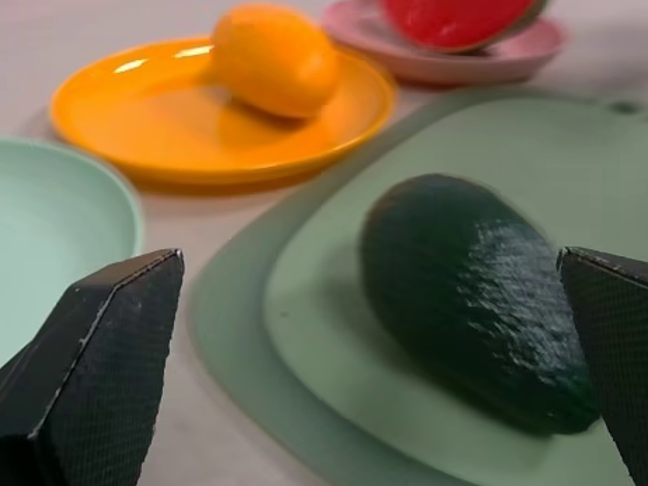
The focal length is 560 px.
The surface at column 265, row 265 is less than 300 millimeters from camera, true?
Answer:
yes
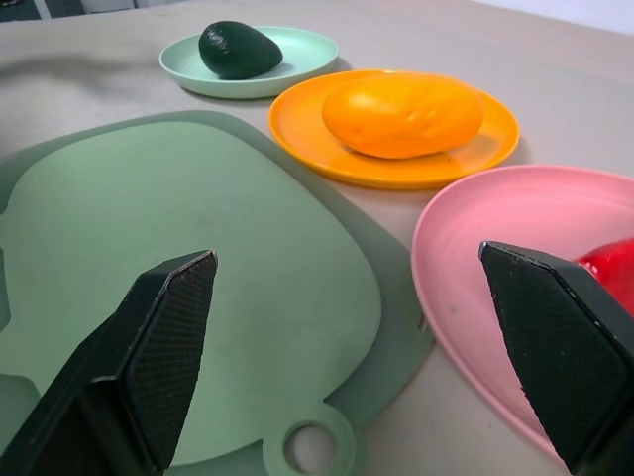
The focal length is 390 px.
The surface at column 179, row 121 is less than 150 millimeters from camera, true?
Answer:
no
